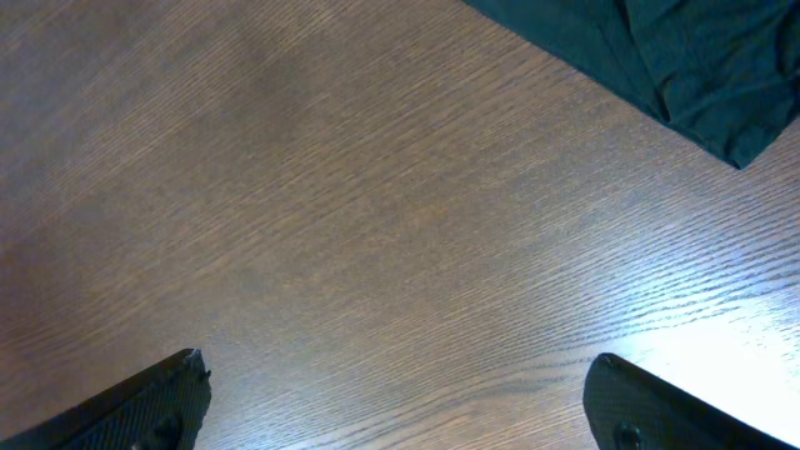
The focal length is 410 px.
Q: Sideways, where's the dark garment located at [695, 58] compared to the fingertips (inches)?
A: 6.5 in right.
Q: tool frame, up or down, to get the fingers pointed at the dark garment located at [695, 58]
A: Up.
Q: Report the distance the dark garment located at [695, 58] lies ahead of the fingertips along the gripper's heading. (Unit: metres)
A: 0.171 m.
